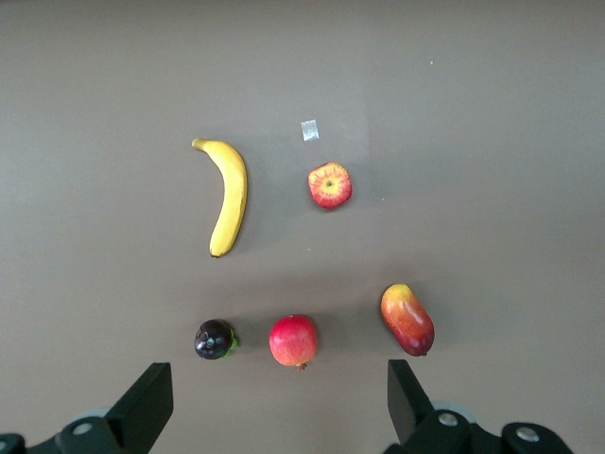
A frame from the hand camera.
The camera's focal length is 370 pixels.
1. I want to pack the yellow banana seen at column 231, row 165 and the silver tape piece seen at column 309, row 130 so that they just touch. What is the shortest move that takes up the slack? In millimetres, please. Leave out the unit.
101
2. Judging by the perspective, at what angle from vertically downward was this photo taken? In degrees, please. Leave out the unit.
6
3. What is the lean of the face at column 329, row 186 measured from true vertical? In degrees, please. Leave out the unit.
84
